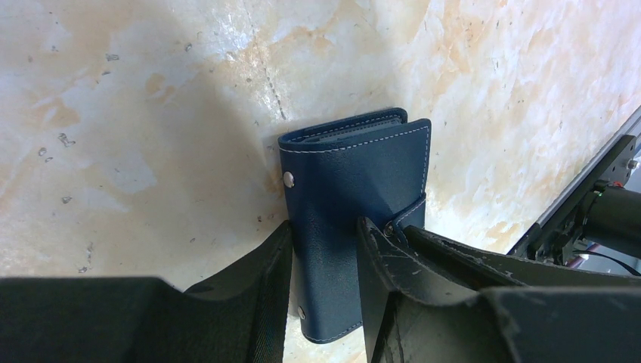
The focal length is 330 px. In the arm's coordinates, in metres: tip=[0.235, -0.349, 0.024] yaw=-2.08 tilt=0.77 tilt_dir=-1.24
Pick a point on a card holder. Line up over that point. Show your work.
Card holder: pixel (354, 159)
Going straight down, the gripper lands at: (325, 223)
Offset right in the image ≈ 0.008 m
Offset up in the image ≈ 0.031 m
Image right, in the arm's axes = (cos(yaw), sin(yaw)) = (cos(-2.08), sin(-2.08)) = (-0.487, -0.873)
Image up, in the arm's axes = (-sin(yaw), cos(yaw)) = (0.873, -0.487)
Move = offset right × image right + offset up × image up = 0.008 × (-0.487, -0.873) + 0.031 × (0.873, -0.487) = (0.023, -0.022) m
Target = tip + move = (0.235, -0.349) + (0.023, -0.022) = (0.258, -0.371) m
Distance to move = √(0.023² + (-0.022)²) = 0.032 m
Already lined up (within 0.02 m)? 0.032 ≥ 0.02, so no
